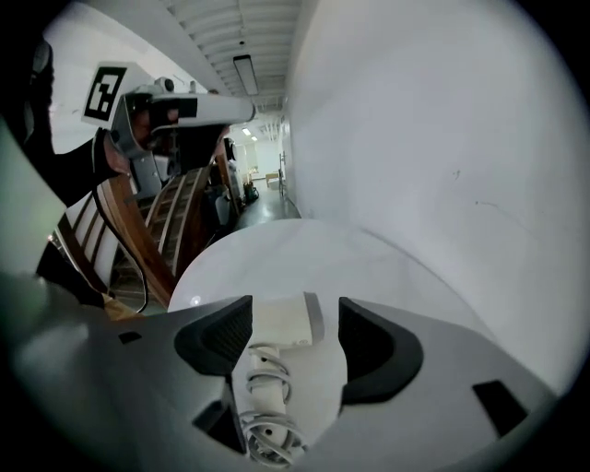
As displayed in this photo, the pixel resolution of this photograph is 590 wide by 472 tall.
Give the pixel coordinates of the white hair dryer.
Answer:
[281,323]

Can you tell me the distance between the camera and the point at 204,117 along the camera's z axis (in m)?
0.10

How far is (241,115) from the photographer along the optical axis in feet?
0.37

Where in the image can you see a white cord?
(268, 419)

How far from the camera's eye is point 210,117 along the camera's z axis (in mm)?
99

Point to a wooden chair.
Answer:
(170, 234)

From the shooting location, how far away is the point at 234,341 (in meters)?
0.07

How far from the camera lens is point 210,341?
46mm

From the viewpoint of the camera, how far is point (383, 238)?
432mm
